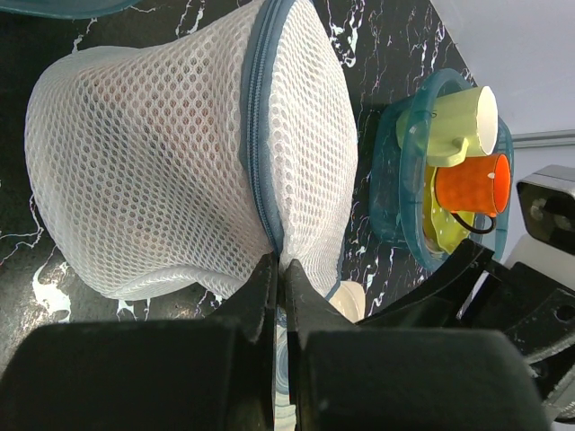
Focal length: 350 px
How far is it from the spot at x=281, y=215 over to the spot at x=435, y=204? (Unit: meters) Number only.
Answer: 0.483
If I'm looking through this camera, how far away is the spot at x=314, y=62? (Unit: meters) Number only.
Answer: 0.148
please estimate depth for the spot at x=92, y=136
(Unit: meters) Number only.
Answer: 0.148
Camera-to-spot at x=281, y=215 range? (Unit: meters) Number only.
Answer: 0.128
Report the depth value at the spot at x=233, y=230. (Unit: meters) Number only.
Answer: 0.145
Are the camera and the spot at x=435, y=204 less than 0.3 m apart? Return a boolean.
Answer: False
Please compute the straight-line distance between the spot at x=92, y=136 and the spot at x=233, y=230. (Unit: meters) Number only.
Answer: 0.073
